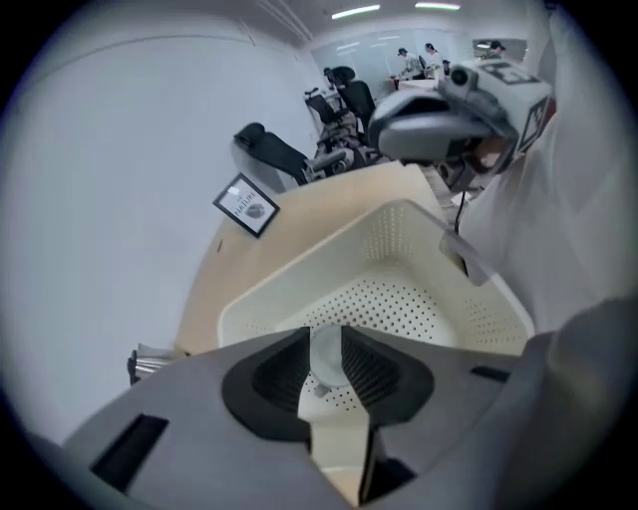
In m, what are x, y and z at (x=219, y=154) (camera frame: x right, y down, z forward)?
(-0.668, -0.665, 0.784)

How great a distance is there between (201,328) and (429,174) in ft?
7.23

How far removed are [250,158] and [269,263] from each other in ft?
3.48

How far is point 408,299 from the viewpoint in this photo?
25.9cm

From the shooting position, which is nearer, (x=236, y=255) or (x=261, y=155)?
(x=236, y=255)

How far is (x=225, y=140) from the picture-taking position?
80.7cm

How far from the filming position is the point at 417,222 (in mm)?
199

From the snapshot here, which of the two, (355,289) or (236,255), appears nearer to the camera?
(355,289)

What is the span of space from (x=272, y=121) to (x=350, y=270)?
1786mm

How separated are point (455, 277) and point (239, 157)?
133.5 centimetres

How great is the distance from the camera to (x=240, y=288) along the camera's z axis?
0.46 m

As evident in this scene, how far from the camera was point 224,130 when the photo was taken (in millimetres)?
788

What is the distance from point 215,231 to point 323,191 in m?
0.70

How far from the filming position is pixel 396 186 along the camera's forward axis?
41.7cm

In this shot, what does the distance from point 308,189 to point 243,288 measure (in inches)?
17.71

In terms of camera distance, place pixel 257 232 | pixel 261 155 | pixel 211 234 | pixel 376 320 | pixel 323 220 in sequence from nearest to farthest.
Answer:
1. pixel 376 320
2. pixel 323 220
3. pixel 257 232
4. pixel 211 234
5. pixel 261 155

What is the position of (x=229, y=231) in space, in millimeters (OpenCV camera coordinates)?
(-472, -120, 713)

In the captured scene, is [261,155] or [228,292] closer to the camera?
[228,292]

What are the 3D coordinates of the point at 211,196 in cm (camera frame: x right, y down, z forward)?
(-66.1, -35.4, 77.1)

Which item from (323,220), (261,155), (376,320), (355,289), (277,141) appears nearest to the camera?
(376,320)

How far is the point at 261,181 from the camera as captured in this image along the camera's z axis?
1155 millimetres

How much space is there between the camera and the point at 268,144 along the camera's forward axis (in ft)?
3.27

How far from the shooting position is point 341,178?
544 mm
